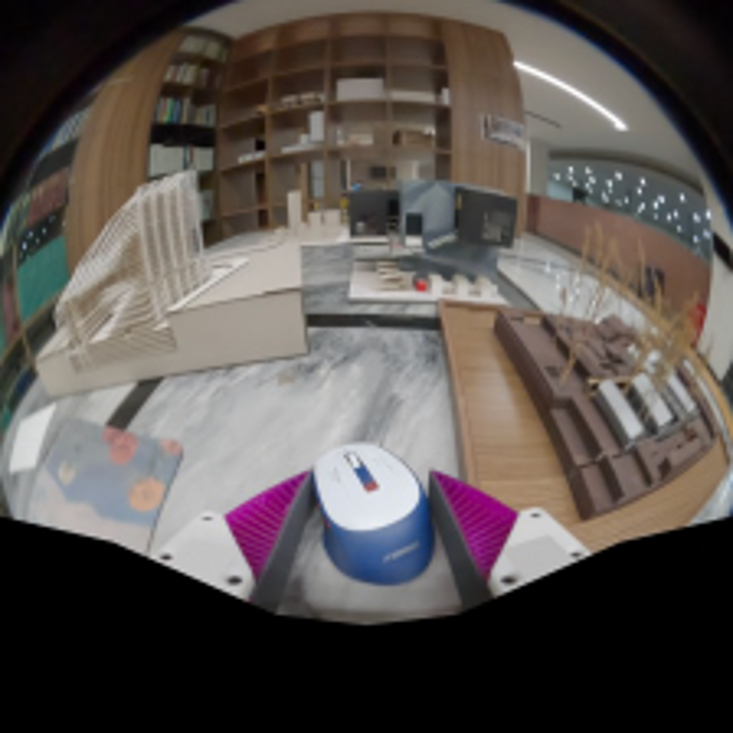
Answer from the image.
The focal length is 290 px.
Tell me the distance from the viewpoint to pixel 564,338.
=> 0.297 metres.
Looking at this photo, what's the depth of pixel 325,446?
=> 0.232 metres.
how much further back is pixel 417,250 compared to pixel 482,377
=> 0.181 metres.
